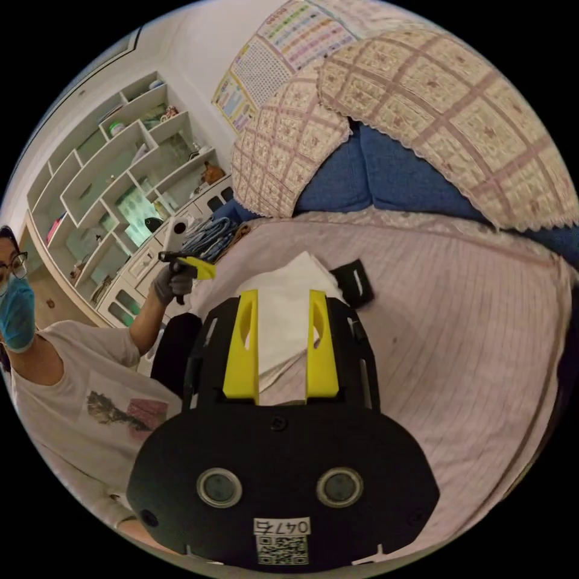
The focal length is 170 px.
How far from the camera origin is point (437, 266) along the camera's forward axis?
0.254m

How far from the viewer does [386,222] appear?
1.357 ft

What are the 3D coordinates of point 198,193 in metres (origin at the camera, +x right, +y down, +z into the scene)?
(-0.923, -0.998, 1.366)

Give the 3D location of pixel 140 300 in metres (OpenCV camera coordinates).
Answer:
(-1.553, 0.064, 1.335)

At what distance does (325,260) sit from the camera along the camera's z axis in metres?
0.431

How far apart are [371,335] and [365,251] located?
0.219 metres

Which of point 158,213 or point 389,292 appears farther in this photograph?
point 158,213

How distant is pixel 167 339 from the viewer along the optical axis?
18.71 inches

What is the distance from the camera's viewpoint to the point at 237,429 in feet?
0.138

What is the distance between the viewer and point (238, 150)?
836mm

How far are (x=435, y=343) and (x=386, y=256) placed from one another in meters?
0.218

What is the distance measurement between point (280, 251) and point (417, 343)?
507 millimetres

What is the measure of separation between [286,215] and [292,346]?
668mm

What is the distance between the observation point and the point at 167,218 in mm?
1345

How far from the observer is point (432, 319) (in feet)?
0.686

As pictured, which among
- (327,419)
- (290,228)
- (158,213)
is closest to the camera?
(327,419)

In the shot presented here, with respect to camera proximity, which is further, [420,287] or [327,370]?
[420,287]

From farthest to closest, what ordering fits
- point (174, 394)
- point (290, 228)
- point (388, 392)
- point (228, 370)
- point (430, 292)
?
point (290, 228) > point (174, 394) > point (430, 292) > point (388, 392) > point (228, 370)

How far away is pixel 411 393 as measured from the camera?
168 mm

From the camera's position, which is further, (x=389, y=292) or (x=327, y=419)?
(x=389, y=292)

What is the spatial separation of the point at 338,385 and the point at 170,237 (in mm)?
400

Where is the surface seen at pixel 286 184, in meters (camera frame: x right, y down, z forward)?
(-0.023, -0.468, 0.642)

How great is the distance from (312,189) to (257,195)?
42.0cm
